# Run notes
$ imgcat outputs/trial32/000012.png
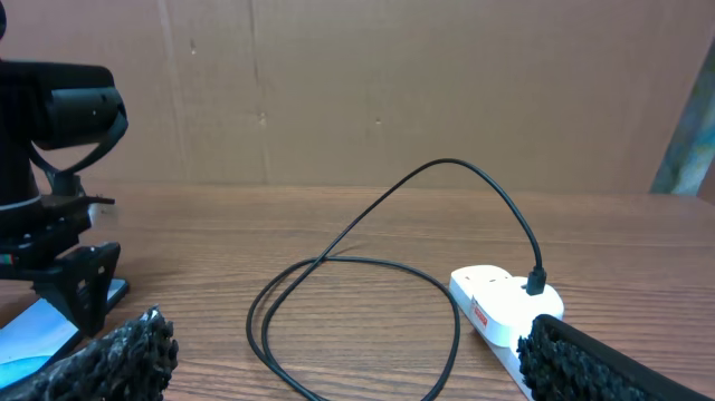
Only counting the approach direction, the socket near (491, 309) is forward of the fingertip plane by 6.2 inches.
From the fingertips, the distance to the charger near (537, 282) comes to 9.6 inches.
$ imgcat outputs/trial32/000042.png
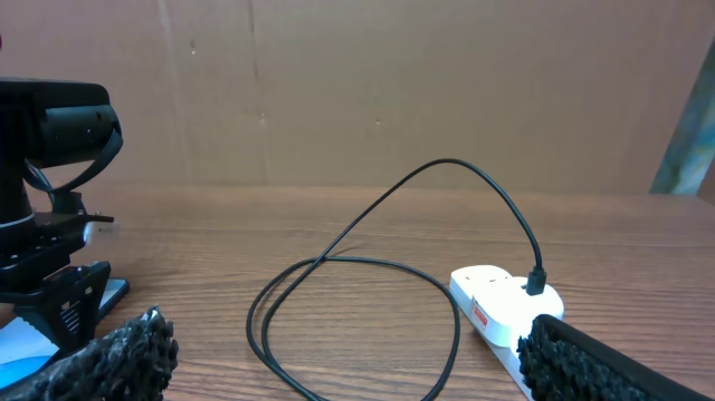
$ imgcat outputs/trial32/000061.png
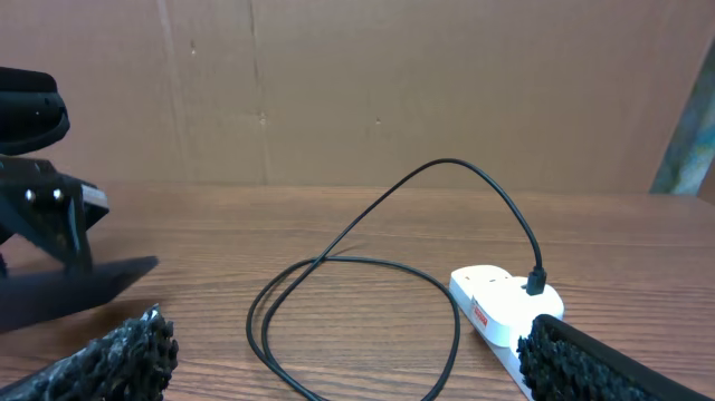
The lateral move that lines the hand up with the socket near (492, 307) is 4.4 inches to the right.
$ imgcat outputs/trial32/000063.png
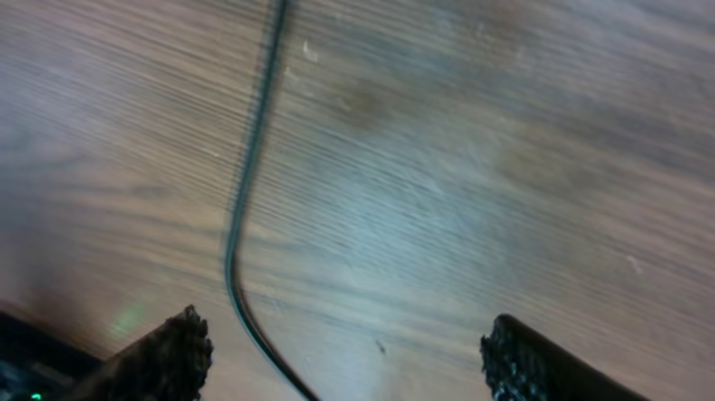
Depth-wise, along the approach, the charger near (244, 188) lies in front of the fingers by 2.8 inches.
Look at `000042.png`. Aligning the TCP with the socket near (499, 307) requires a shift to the right.
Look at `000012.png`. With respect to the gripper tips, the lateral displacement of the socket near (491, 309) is 4.3 inches to the right.
